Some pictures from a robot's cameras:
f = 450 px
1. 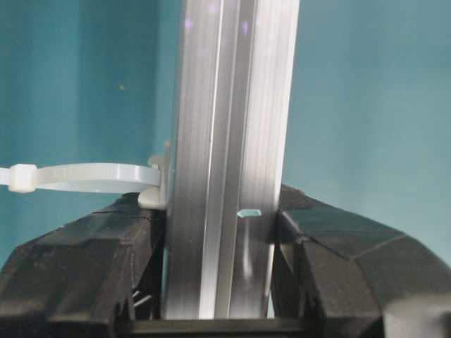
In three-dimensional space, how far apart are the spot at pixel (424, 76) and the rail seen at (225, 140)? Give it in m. I'd say 0.236 metres.
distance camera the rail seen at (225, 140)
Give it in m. The depth is 0.110 metres.
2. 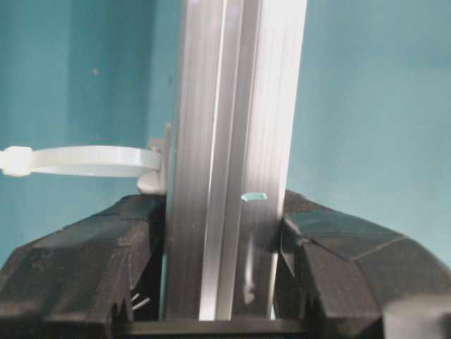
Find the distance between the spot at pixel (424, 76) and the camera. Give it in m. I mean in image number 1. Looks like 0.296 metres.
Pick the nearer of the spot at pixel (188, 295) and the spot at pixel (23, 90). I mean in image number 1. The spot at pixel (188, 295), it seems.
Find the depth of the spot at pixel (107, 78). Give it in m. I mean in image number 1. Around 0.296 metres.
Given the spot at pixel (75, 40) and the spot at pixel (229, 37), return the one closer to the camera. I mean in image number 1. Pretty sure it's the spot at pixel (229, 37).
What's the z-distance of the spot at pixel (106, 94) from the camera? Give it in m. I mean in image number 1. Somewhere near 0.298 metres.
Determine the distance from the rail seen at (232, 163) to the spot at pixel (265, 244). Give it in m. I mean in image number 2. About 0.022 metres, straight-line.
